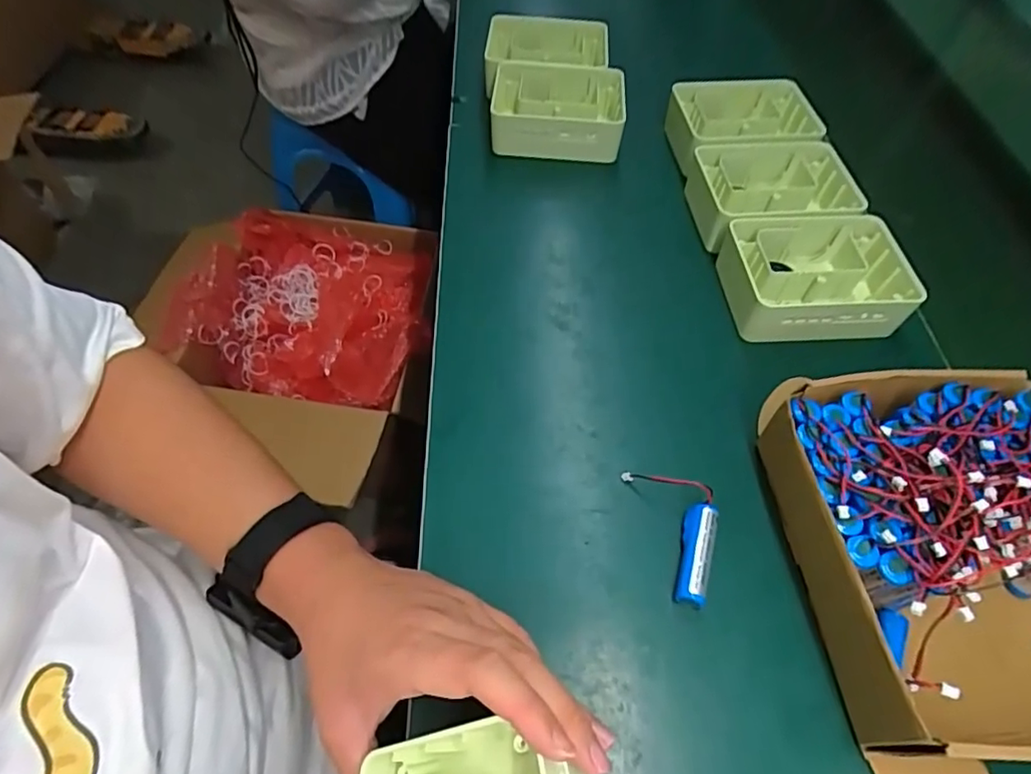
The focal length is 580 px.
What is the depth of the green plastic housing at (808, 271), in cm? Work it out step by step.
Edge pixels: (719, 283), (917, 275)
Real size ≈ 17.5 cm
Size in pixels = √((917 - 719)² + (283 - 275)²) = 198 px
Depth = focal length × real size / size in pixels = 580 × 17.5 / 198 = 51.3 cm
